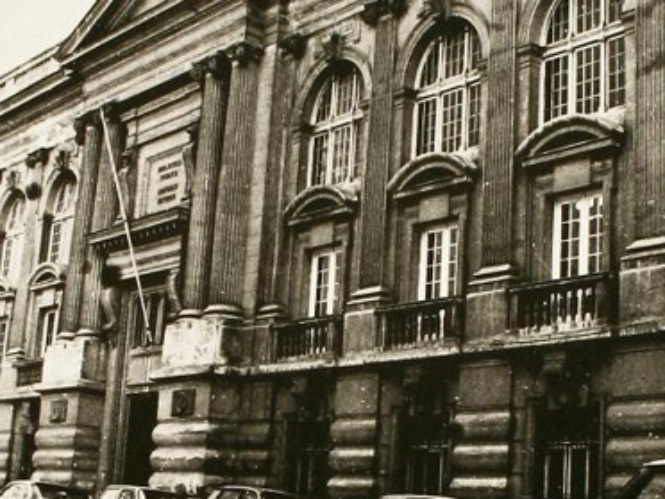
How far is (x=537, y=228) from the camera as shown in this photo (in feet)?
75.1

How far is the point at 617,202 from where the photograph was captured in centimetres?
2151

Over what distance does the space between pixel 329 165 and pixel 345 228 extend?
1950 mm

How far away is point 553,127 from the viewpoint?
74.3ft

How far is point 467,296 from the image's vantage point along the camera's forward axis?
2334cm

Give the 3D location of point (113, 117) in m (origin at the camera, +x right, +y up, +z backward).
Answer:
(-6.13, 3.71, -35.16)

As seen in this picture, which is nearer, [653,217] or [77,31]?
[653,217]

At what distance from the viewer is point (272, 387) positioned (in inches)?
1106

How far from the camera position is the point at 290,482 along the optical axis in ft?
90.2

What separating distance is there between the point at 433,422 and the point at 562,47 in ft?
25.0

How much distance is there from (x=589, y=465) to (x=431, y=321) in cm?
456

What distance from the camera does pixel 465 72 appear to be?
2553 cm

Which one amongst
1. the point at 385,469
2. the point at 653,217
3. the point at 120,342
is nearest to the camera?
the point at 653,217

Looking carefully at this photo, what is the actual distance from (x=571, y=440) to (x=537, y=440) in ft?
2.45

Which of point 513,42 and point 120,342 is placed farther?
point 120,342

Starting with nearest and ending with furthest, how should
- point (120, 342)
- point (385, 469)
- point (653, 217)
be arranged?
point (653, 217) → point (385, 469) → point (120, 342)

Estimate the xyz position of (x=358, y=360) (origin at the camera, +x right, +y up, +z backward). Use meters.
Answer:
(0.53, -2.23, -25.31)

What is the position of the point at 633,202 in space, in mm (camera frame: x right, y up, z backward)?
(5117, 787, -21047)

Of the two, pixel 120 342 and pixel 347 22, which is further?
pixel 120 342

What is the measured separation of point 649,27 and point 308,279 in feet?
34.0

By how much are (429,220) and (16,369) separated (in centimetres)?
1800

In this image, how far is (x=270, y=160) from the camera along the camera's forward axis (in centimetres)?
2943

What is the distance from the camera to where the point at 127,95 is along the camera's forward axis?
34.6m
